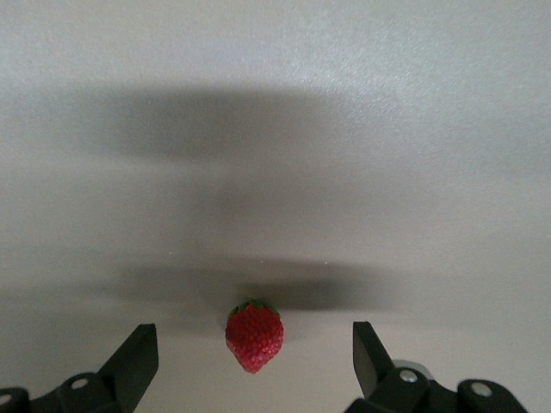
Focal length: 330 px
How far apart are the fingertips and the strawberry? [centimetres]
About 1.0 cm.
